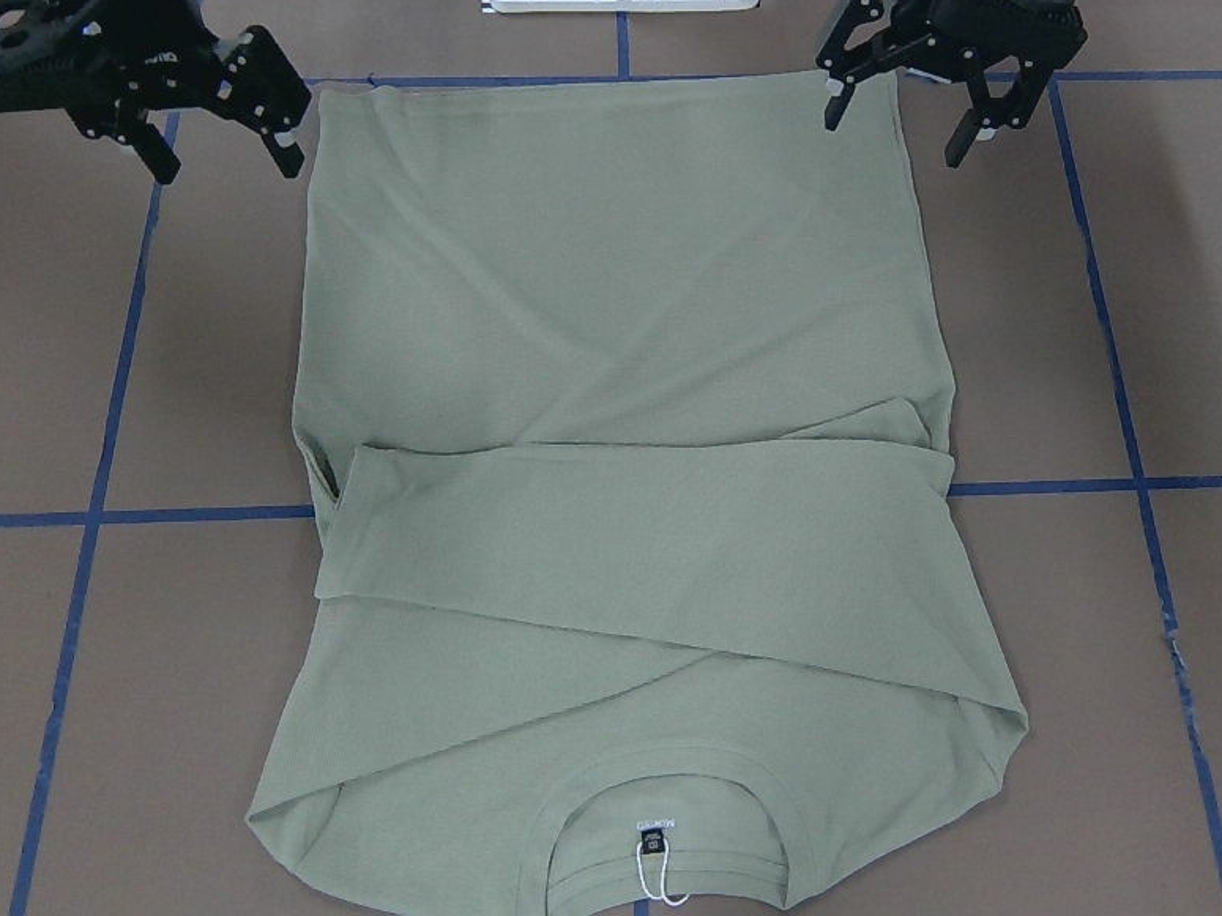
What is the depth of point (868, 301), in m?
0.91
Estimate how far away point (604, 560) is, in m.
0.81
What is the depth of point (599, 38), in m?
1.02
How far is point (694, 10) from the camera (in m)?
1.02
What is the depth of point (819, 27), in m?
1.03
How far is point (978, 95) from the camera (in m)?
0.71
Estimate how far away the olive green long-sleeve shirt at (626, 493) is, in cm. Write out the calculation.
Opposite edges: (303, 493), (950, 493)
Physical size ≈ 48.3 cm
Size in the image = 950 - 303 = 647 px
Focal length ≈ 1090 px
Depth = focal length · physical size / size in the image = 1090 · 48.3 / 647 = 81.4 cm
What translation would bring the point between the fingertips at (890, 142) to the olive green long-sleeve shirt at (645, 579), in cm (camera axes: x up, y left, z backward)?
-31.4, 17.3, -3.6
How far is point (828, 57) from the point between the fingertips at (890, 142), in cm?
8.8
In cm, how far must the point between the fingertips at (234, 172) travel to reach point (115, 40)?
13.8
